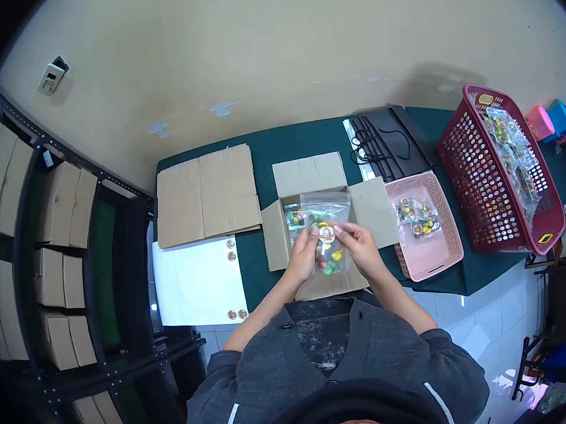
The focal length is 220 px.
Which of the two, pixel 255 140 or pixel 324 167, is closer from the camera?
pixel 324 167

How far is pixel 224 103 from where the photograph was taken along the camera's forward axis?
26.09 inches

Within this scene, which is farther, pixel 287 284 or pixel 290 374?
pixel 287 284

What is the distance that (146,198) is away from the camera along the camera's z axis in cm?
105.6

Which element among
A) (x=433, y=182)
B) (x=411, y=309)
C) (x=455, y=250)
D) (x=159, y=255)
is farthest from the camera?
(x=159, y=255)

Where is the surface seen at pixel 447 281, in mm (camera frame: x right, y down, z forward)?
(537, 229, 533)

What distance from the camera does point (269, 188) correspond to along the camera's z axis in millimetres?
724

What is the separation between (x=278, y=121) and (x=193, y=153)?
14.26 inches

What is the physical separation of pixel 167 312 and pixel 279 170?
2.075ft

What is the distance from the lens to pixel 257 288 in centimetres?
64.0

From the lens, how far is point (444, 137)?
0.59 meters

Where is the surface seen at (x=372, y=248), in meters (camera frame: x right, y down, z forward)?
(0.166, 0.068, 0.379)

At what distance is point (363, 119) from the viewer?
2.427 ft

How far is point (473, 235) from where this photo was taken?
0.53 m

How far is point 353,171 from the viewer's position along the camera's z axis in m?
0.72

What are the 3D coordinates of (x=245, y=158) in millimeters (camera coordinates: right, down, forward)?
(-132, -186, 731)

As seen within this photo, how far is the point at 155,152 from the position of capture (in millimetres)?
770

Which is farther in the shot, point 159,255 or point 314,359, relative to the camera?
point 159,255

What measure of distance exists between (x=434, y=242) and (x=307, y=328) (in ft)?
1.83

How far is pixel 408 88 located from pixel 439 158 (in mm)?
300

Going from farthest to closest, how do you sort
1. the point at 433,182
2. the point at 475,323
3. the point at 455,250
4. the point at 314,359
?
1. the point at 475,323
2. the point at 433,182
3. the point at 455,250
4. the point at 314,359

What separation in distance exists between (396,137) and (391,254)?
1.396 ft

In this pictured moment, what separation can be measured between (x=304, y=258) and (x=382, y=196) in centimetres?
29.4
